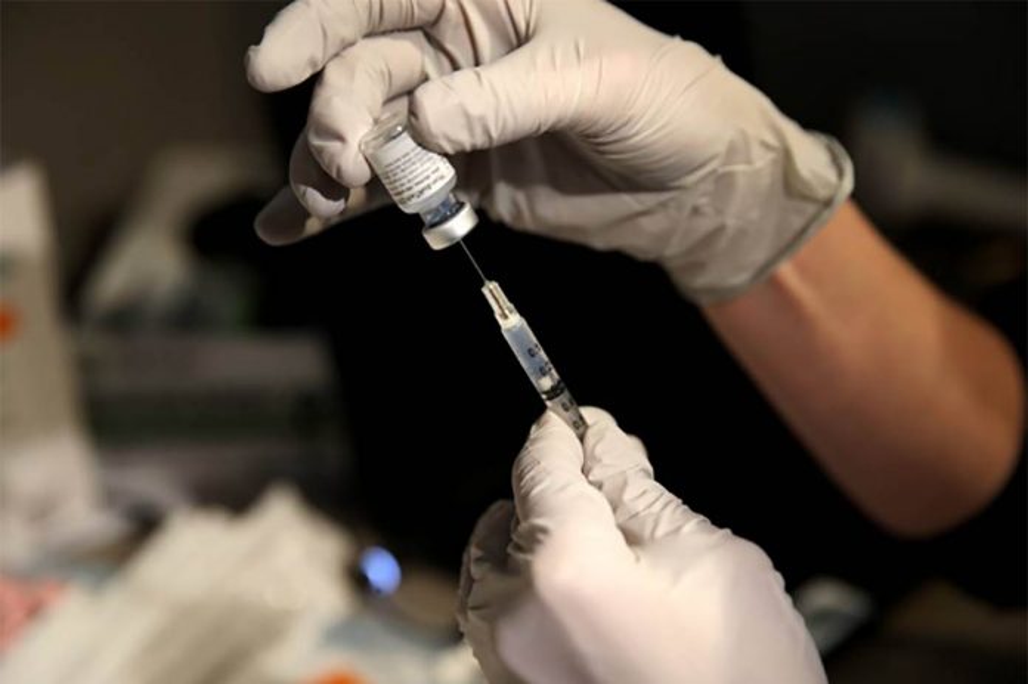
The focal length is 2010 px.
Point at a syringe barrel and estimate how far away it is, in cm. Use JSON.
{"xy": [542, 373], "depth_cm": 45.4}
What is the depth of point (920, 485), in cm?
54.8
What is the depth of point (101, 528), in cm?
66.7
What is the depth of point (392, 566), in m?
0.639
